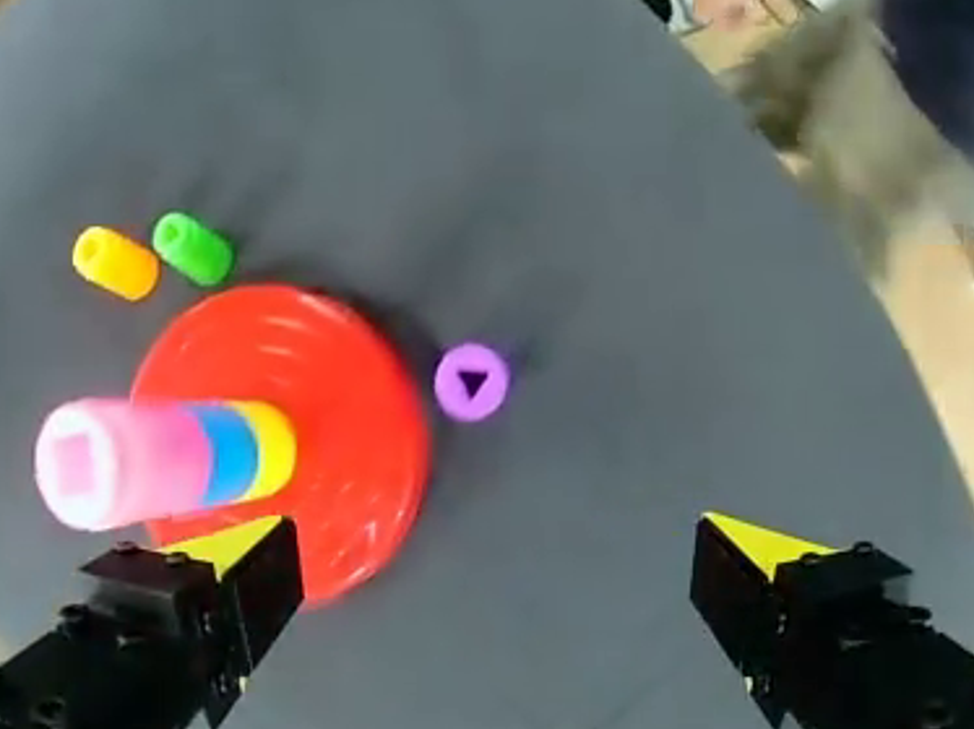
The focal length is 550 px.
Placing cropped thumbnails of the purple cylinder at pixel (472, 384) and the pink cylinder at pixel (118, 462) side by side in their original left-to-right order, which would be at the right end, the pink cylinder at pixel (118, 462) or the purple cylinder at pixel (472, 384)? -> The purple cylinder
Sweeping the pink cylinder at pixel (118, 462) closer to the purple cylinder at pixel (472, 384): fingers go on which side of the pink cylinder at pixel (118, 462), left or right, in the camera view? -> Left
